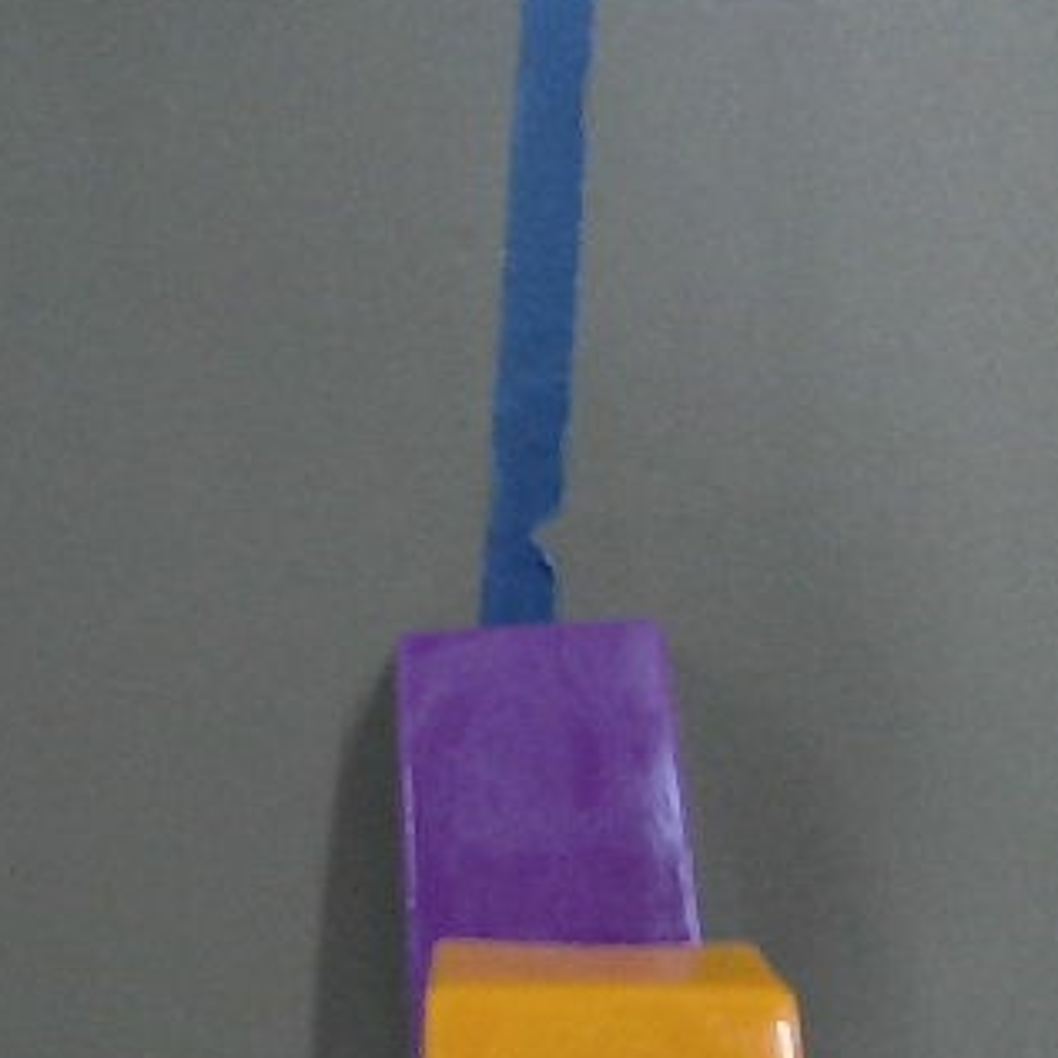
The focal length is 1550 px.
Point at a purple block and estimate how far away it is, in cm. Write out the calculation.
Position in the image: (537, 731)
Edges: (407, 841), (684, 816)
Apparent size = sqrt((684 - 407)^2 + (841 - 816)^2) = 278 px
True size ≈ 3.1 cm
Depth = focal length * true size / apparent size = 1550 * 3.1 / 278 = 17.3 cm
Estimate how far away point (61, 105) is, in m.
0.20
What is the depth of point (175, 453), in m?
0.20
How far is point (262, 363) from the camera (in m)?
0.20
